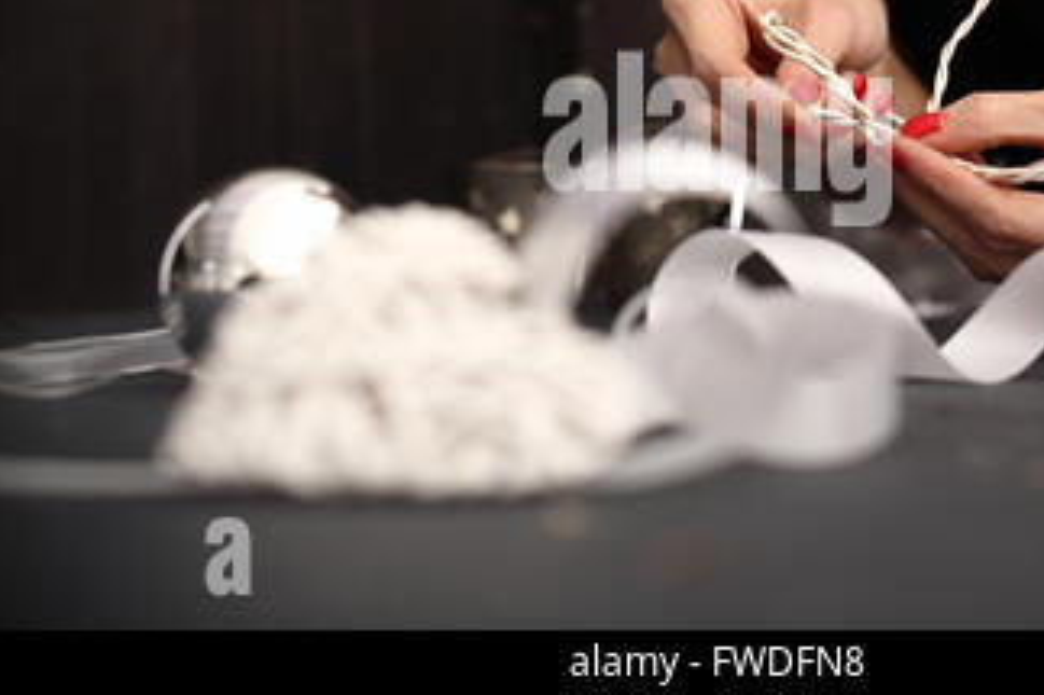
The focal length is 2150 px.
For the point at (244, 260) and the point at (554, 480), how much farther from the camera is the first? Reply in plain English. That's about 0.140 m.
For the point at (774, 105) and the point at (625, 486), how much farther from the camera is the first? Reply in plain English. That's about 0.216 m.
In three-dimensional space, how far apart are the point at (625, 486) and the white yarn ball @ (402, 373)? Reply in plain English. ~0.066 m
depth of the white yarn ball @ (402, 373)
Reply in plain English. It's roughly 0.556 m from the lens.
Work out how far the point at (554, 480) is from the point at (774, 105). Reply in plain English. Straight line: 0.256 m.
